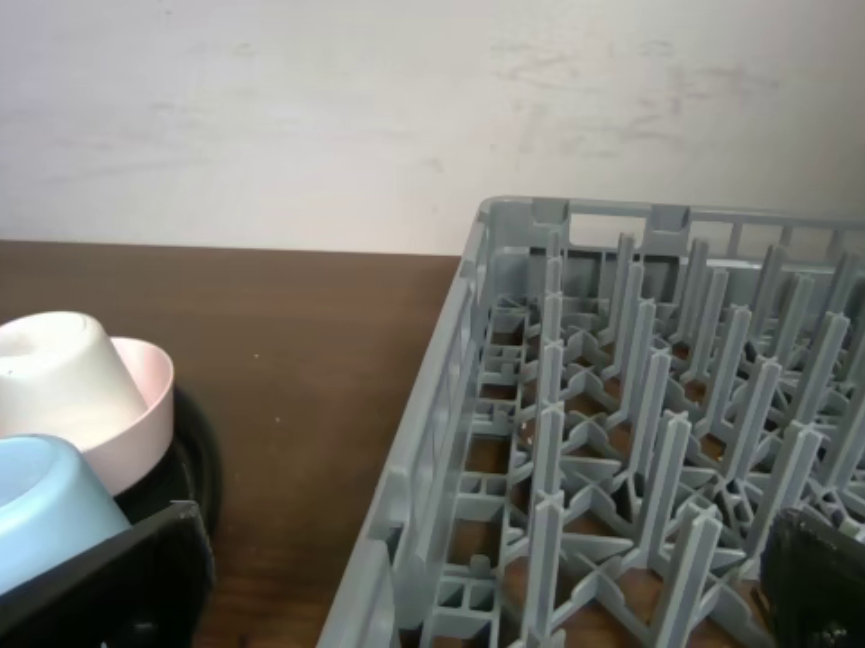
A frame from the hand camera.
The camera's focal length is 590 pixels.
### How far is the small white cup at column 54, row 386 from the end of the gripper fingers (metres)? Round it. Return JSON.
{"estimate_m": 0.29}

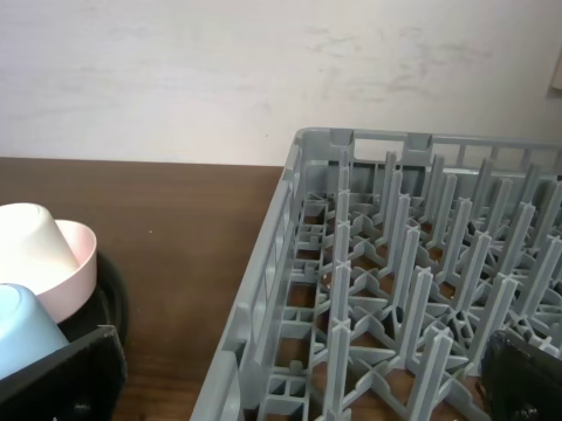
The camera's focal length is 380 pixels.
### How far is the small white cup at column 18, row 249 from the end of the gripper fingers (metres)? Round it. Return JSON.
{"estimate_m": 0.29}

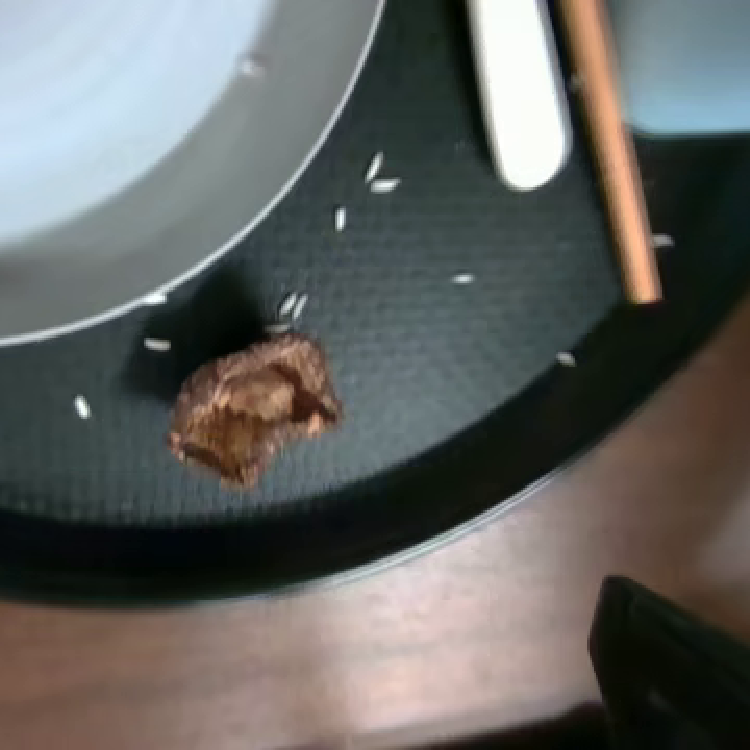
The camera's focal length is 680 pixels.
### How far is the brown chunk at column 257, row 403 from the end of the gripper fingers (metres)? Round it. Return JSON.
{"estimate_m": 0.08}

